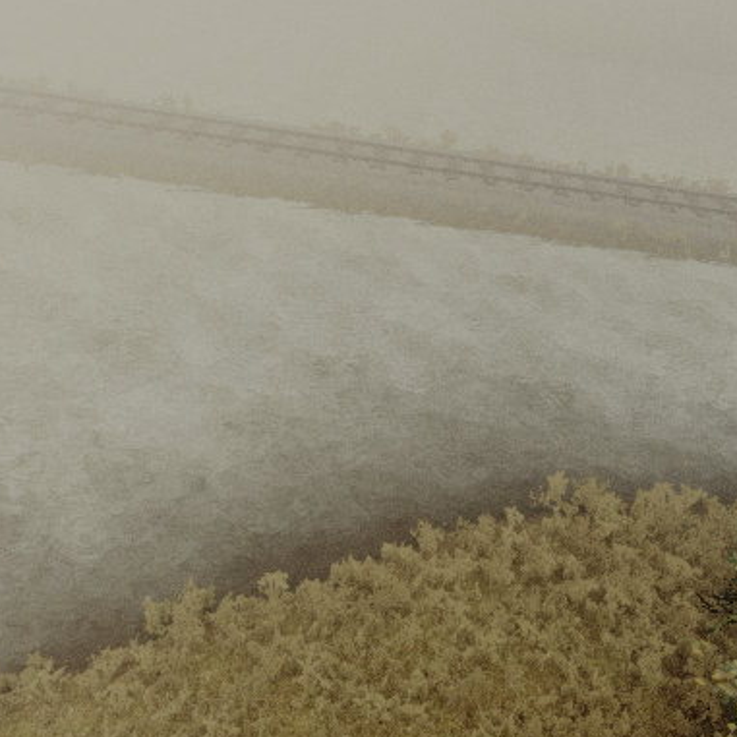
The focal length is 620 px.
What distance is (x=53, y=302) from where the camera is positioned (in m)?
16.9

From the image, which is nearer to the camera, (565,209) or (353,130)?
(565,209)

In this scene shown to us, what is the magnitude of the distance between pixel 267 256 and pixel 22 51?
2413 centimetres

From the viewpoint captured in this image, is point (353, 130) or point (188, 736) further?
point (353, 130)

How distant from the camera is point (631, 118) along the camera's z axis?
112 ft

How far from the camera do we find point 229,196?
865 inches

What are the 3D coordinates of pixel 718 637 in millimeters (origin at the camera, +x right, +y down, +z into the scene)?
(5984, 4559, 10320)

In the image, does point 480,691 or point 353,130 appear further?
point 353,130

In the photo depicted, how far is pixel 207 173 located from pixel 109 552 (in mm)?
14628

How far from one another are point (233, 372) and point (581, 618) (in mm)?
9099

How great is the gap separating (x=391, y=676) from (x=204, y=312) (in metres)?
10.3

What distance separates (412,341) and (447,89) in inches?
963

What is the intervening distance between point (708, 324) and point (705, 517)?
821 cm

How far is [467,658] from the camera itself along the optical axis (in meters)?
9.86

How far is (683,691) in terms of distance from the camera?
9513mm

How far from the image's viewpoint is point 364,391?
14748mm

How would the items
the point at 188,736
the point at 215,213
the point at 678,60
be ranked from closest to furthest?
the point at 188,736 < the point at 215,213 < the point at 678,60

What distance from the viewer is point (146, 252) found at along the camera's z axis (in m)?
19.0

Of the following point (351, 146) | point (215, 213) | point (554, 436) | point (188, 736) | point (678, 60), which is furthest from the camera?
point (678, 60)

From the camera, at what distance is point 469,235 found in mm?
21101

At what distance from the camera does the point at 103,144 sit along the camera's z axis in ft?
74.9

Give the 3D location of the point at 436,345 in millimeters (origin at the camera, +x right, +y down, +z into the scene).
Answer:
(1830, -661, 16210)
